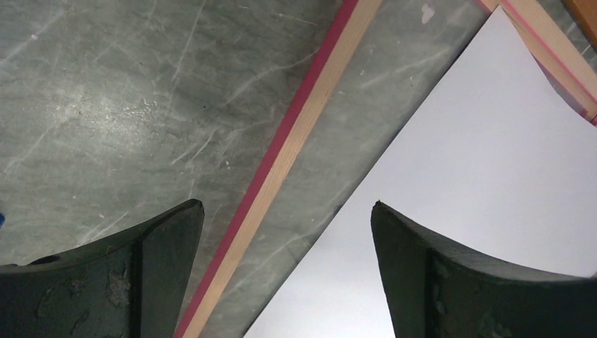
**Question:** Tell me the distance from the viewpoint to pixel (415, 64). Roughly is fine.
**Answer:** 24 centimeters

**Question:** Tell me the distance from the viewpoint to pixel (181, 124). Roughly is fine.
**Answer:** 20 centimeters

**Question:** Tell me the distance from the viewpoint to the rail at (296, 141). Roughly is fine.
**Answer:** 22 centimeters

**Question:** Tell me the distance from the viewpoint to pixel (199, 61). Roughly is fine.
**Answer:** 19 centimeters

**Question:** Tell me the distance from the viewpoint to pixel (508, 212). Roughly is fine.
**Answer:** 39 centimeters

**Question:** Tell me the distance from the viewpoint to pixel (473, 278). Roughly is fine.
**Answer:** 6 centimeters

